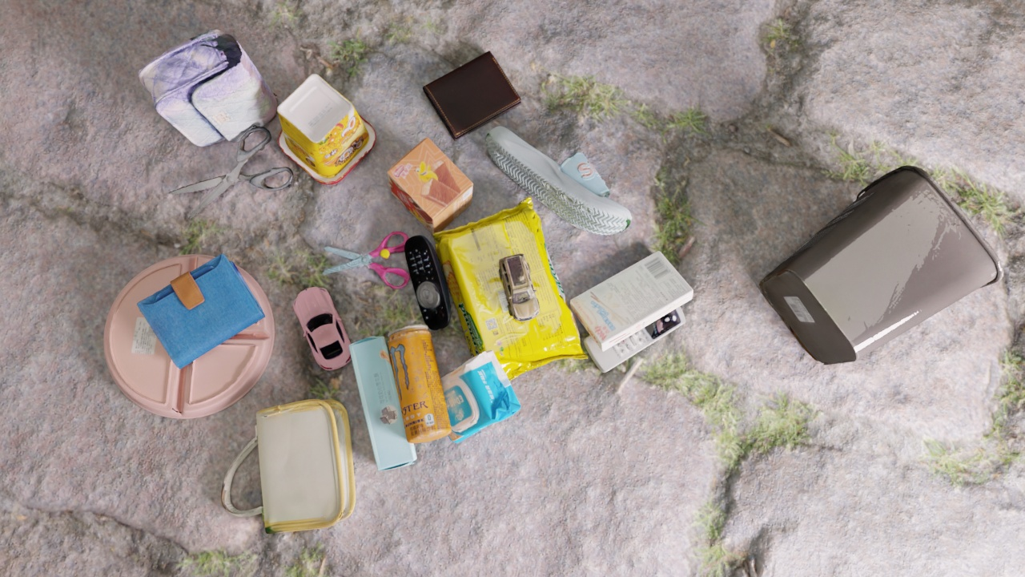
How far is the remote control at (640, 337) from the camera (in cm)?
106.2
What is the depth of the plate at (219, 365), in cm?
100.8
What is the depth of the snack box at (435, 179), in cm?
104.0
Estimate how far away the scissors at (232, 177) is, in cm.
105.0
